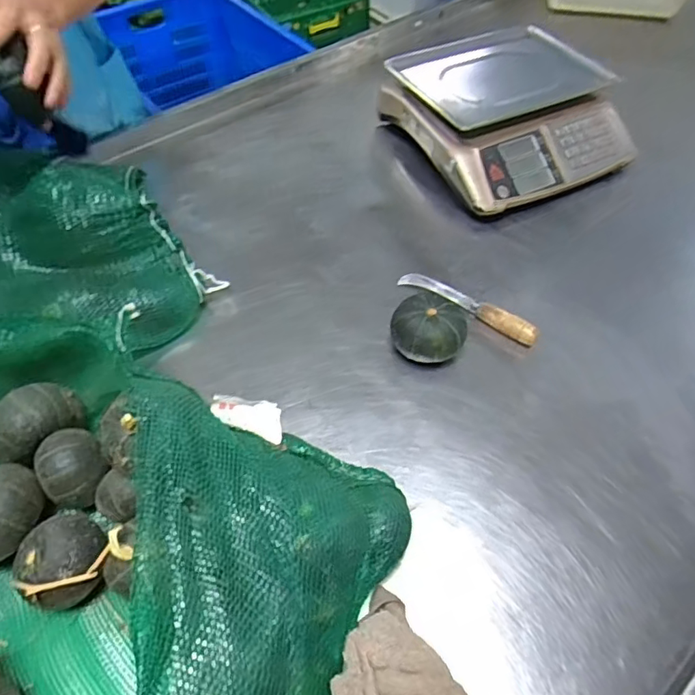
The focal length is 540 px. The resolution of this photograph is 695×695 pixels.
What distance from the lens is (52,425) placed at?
559 millimetres

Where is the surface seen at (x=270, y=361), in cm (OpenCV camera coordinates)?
(-10.2, 1.8, 70.7)

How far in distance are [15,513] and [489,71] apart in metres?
0.959

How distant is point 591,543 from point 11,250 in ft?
2.470

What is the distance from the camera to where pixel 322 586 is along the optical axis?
433 mm

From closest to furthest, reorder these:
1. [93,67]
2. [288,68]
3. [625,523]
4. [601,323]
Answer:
1. [625,523]
2. [601,323]
3. [93,67]
4. [288,68]

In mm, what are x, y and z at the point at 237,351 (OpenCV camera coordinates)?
(-147, 5, 720)

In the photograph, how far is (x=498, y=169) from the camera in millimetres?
829

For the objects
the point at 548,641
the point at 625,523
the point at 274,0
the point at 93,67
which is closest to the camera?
the point at 548,641

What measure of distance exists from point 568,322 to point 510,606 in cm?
38.0

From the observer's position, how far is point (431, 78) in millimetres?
977

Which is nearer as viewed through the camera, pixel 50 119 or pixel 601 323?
pixel 50 119

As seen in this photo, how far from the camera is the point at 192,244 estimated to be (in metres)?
0.811

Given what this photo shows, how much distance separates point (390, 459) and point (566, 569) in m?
0.212

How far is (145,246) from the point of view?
707 mm

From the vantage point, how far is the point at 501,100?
3.005ft

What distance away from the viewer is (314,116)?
101.5 cm

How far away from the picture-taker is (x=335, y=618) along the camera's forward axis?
437 mm

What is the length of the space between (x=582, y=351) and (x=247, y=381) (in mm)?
439

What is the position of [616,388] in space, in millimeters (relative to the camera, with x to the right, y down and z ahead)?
(336, 51, 669)

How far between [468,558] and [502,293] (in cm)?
37.0

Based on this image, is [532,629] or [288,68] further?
[288,68]

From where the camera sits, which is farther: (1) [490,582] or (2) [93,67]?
(2) [93,67]
